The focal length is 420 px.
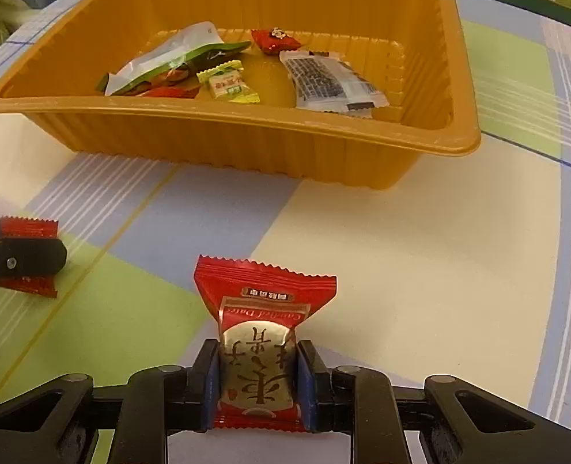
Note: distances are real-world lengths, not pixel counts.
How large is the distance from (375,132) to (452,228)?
0.079 meters

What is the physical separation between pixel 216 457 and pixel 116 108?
0.519 ft

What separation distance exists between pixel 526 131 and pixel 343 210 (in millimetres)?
151

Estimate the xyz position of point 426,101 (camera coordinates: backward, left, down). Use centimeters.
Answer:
(-21.7, -7.6, -7.0)

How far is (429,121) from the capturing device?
0.664ft

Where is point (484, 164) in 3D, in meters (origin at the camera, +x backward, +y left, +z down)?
(-0.239, -0.120, -0.041)

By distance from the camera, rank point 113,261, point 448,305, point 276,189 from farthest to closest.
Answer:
point 276,189
point 113,261
point 448,305

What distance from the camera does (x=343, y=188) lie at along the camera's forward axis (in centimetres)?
23.1

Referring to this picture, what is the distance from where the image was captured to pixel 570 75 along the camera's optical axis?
0.301 metres

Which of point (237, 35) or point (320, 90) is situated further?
point (237, 35)

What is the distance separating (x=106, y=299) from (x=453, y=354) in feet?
0.534

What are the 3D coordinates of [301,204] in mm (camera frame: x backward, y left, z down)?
(-226, -8, -14)

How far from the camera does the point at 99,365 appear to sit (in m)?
0.175

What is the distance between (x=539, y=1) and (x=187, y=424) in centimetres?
51.4

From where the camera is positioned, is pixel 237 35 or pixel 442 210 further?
pixel 237 35

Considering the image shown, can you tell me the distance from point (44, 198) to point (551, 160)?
12.75 inches

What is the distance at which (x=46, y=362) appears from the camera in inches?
6.89

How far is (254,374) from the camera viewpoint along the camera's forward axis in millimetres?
126

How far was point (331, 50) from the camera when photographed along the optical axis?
31.0 cm

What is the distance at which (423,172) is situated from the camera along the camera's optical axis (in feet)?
0.773

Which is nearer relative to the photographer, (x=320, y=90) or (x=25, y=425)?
(x=25, y=425)

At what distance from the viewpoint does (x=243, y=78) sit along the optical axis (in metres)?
0.292

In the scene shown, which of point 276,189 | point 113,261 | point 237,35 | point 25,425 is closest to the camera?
point 25,425
